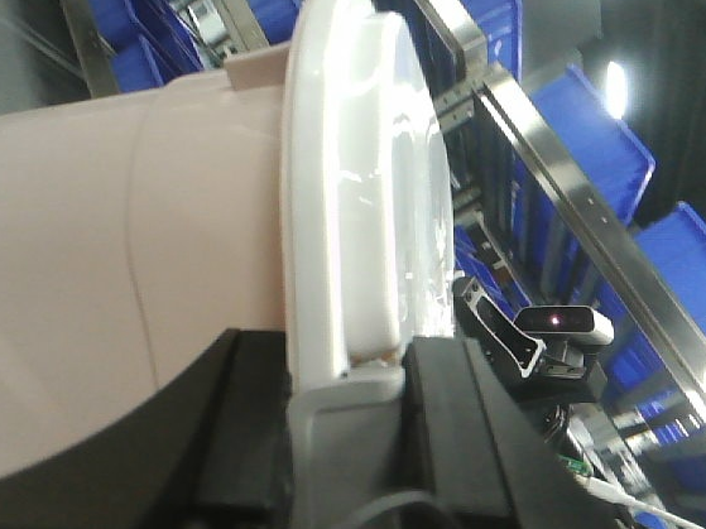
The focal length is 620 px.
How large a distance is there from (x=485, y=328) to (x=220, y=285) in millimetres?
280

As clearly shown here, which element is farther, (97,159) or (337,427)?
(97,159)

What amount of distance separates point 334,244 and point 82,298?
6.1 centimetres

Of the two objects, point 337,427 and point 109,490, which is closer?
point 109,490

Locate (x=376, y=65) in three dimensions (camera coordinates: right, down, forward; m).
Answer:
(0.004, -0.037, 0.115)

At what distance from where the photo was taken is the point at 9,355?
139 millimetres

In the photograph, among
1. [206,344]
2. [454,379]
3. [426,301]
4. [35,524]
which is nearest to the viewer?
[35,524]

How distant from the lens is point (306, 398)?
9.7 centimetres

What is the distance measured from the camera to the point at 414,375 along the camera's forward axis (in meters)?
0.097

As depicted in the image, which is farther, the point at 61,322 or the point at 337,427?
the point at 61,322

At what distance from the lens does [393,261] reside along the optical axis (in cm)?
10.5

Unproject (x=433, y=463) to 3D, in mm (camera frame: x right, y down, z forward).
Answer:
(10, 25, 78)

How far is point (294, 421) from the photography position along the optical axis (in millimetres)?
97

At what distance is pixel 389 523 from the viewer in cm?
9.9

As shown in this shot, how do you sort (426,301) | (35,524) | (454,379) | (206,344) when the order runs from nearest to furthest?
(35,524) < (454,379) < (206,344) < (426,301)

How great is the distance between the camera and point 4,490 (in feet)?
0.203

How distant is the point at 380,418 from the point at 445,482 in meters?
0.025

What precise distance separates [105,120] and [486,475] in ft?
0.381

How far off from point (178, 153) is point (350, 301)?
0.171 ft

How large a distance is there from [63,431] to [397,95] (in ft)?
0.325

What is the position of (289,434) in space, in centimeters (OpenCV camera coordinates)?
(-1.0, 2.6, 9.4)

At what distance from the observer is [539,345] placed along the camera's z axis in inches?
15.73

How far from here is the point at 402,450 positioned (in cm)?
9.7
